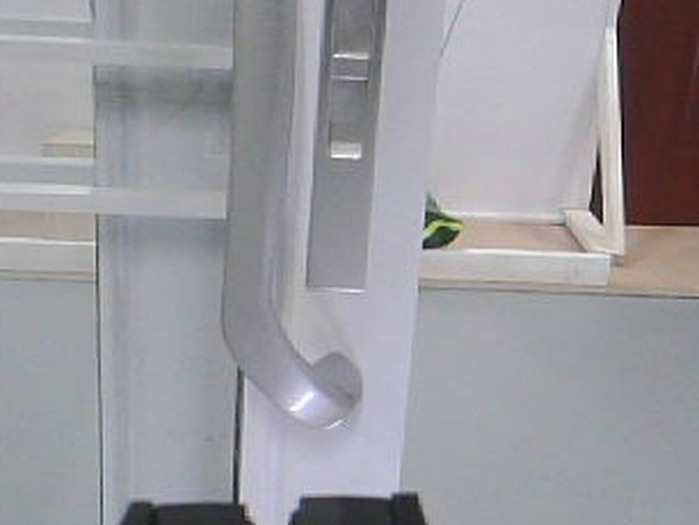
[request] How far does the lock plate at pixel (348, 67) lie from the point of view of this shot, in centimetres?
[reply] 47.8cm
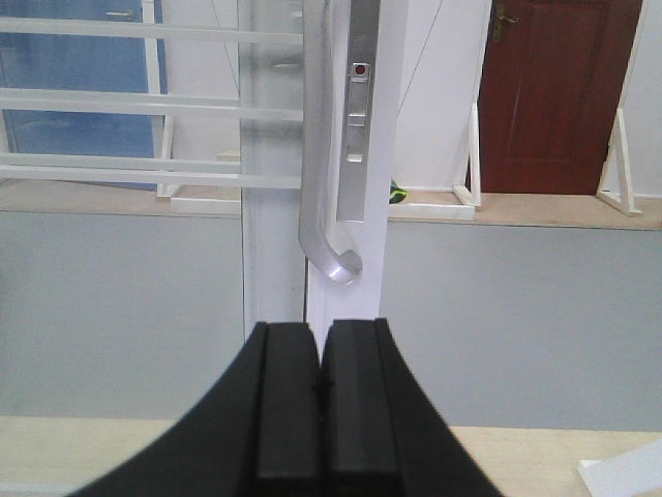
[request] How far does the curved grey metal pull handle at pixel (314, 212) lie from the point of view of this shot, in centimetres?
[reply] 47.9cm
